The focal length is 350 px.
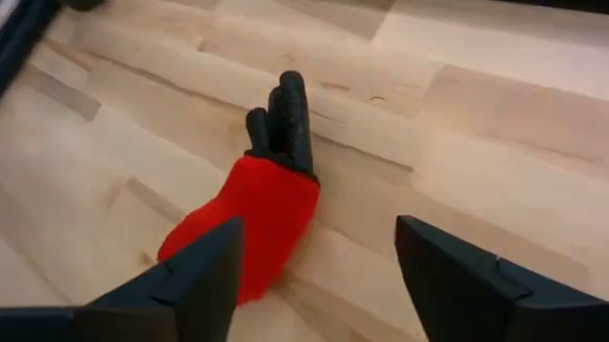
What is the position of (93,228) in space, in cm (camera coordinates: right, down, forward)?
(-19.0, 5.2, 30.7)

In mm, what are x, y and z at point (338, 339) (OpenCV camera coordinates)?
(20, 98, 202)

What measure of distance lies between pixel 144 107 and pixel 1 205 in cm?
20.9

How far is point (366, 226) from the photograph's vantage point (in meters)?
0.218

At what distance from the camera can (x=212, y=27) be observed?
33.6 centimetres

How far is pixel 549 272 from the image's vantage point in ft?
0.577

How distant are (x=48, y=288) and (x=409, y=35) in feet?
1.215

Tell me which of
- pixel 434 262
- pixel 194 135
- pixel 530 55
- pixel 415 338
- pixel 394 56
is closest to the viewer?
pixel 434 262

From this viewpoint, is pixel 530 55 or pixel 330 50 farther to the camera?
pixel 330 50

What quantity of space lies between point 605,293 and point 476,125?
10.4 cm

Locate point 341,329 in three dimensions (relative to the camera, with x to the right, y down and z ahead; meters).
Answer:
(0.022, 0.093, 0.203)

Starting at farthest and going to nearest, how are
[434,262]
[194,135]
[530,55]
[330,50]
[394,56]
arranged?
1. [194,135]
2. [330,50]
3. [394,56]
4. [530,55]
5. [434,262]

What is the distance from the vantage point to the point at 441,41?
24.0cm

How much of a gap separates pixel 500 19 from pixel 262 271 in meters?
0.219

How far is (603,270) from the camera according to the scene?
0.168 m

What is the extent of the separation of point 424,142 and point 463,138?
0.075 feet

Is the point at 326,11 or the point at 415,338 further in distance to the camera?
the point at 326,11

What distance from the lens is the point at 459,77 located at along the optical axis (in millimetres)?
227

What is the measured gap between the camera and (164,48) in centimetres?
35.3

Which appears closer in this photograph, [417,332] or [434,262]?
[434,262]

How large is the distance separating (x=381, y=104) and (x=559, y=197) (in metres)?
0.115

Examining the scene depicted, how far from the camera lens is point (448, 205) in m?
0.204

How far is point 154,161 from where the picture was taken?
30.5 cm
